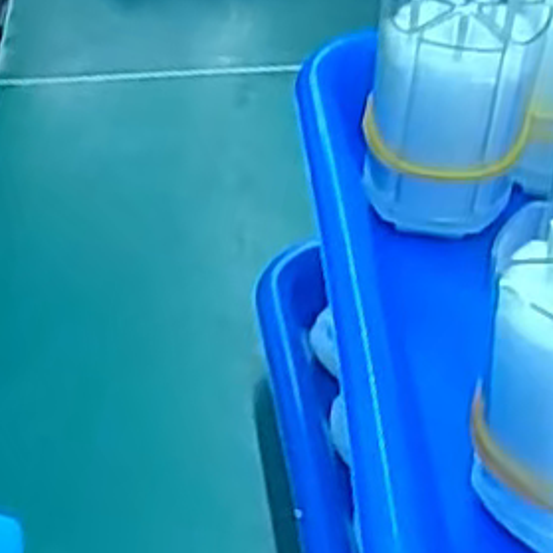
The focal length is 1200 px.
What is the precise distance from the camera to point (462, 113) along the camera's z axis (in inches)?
11.73

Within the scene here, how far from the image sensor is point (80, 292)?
46.1cm

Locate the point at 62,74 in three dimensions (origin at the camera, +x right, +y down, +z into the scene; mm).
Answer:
(-103, -97, 569)

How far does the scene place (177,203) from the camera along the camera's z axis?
49.7 cm

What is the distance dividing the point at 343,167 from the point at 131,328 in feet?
0.44

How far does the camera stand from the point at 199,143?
0.52m

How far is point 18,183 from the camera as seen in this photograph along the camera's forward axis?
510 mm

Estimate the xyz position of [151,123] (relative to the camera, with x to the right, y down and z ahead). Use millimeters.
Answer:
(-56, -69, 534)

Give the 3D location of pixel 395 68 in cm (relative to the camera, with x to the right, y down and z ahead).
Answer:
(2.9, -5.1, 29.4)

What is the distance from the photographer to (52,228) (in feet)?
1.60

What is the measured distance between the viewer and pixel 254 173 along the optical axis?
50.2 cm

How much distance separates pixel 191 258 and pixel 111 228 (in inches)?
1.58

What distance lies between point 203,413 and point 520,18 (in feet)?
0.55

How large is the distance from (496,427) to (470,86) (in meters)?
0.09

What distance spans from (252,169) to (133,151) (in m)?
0.06

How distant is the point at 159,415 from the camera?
402mm

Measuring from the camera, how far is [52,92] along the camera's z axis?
0.56 meters
